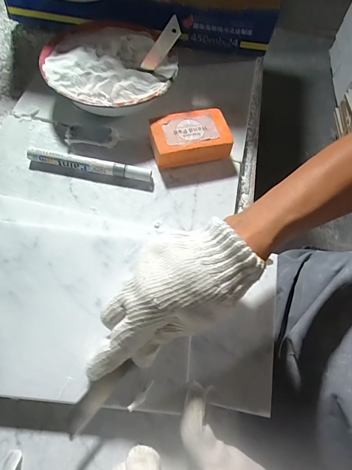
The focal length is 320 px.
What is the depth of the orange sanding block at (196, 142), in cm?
39.5
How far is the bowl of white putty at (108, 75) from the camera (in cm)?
42.4
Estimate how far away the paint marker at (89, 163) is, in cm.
37.7
